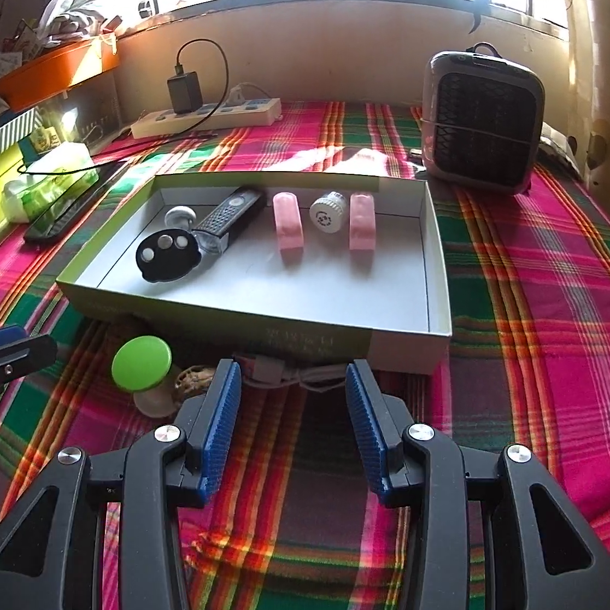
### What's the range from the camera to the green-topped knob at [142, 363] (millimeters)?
~148 millimeters

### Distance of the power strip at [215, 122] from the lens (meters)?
~0.457 meters

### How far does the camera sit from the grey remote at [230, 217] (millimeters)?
~238 millimeters

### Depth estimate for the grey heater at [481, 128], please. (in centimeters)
~23.9 centimeters

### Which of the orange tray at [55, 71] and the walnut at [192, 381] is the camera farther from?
the orange tray

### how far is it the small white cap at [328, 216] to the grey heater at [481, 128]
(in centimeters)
~16.7 centimeters

